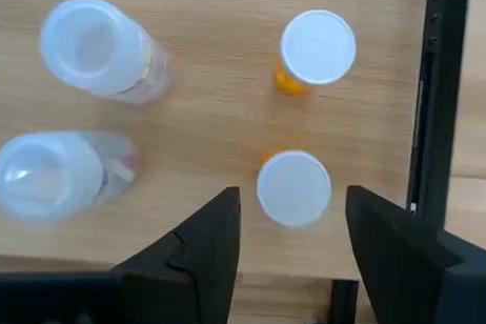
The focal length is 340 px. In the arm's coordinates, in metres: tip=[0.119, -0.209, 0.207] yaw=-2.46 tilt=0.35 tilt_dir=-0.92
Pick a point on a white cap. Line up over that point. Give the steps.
White cap: at (294, 179)
Going straight down, the gripper lands at: (296, 194)
Offset right in the picture: about -0.001 m
Offset up in the picture: about 0.006 m
Picture right, in the arm's axes = (cos(yaw), sin(yaw)) = (cos(-2.46), sin(-2.46)) = (-0.777, -0.630)
Picture up, in the arm's axes = (-sin(yaw), cos(yaw)) = (0.630, -0.777)
Move = offset right * picture right + offset up * picture up = -0.001 * (-0.777, -0.630) + 0.006 * (0.630, -0.777) = (0.005, -0.004) m
Goal = tip + move = (0.119, -0.209) + (0.005, -0.004) = (0.124, -0.213) m
Distance to move = sqrt(0.005^2 + (-0.004)^2) = 0.006 m
Already lined up (within 0.02 m)? 0.006 < 0.02, so yes
